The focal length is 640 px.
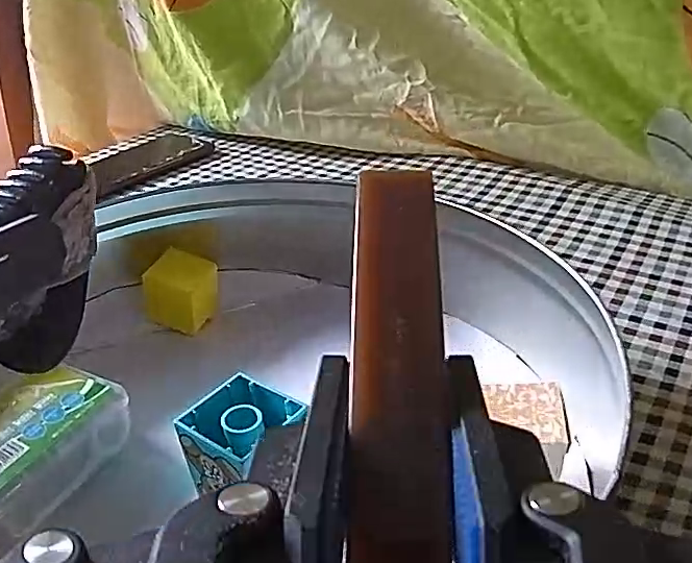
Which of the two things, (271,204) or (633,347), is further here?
(271,204)

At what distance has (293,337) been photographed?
1.004 feet

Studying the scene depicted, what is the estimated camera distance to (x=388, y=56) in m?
0.483

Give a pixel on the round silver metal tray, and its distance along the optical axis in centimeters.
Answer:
(592, 326), 20.7 centimeters

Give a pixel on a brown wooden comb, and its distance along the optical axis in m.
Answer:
(396, 389), 0.105 m

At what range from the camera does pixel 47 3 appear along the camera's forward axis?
0.606 m

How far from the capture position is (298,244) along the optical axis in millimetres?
330

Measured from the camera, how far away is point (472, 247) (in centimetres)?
27.6

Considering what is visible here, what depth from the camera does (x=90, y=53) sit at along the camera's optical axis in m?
0.647

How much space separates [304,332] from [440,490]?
0.698 ft

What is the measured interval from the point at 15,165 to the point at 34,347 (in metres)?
0.693

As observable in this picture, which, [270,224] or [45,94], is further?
[45,94]

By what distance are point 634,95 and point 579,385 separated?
27.0cm

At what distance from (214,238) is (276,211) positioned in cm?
3.7

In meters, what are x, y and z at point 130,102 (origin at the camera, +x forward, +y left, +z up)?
(0.660, 0.240, 0.191)

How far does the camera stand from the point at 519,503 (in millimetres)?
82

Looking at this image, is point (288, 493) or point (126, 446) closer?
point (288, 493)

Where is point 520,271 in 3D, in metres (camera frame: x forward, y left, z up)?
(0.254, -0.071, 0.003)

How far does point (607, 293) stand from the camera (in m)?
0.329
